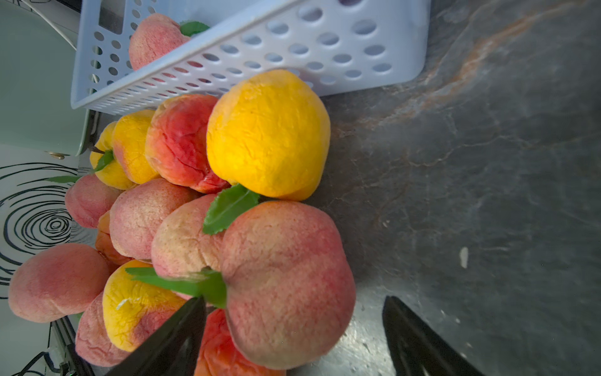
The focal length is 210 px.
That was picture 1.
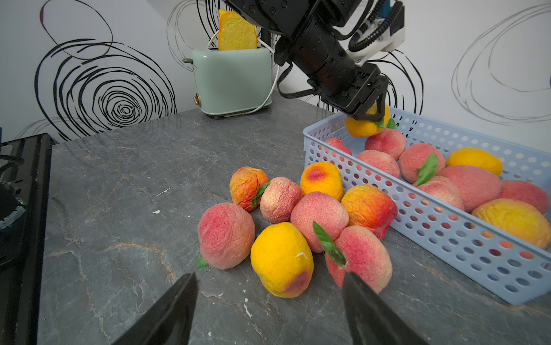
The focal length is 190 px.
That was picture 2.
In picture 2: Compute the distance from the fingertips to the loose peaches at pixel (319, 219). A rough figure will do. roughly 6 inches
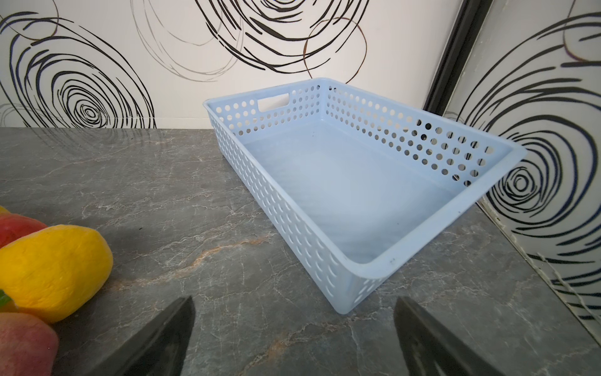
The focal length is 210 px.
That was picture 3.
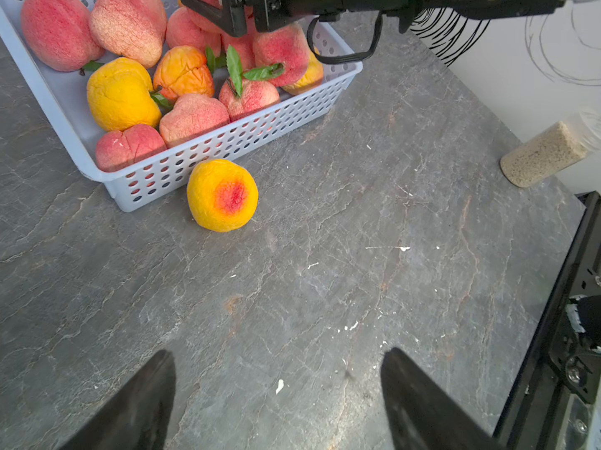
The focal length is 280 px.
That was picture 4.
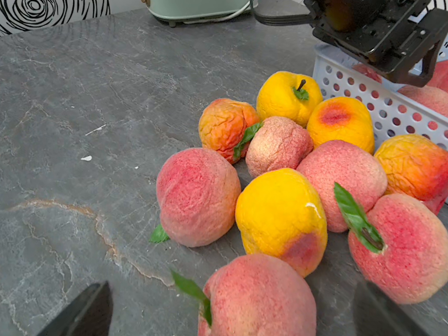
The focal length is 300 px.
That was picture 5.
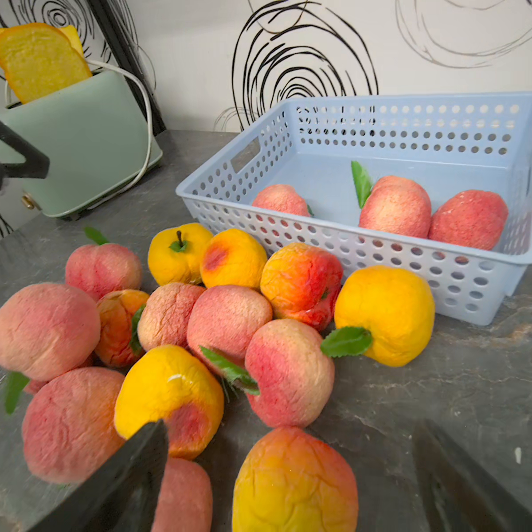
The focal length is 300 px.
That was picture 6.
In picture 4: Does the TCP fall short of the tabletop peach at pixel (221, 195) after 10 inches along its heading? no
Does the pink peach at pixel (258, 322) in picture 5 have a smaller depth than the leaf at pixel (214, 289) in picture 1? no
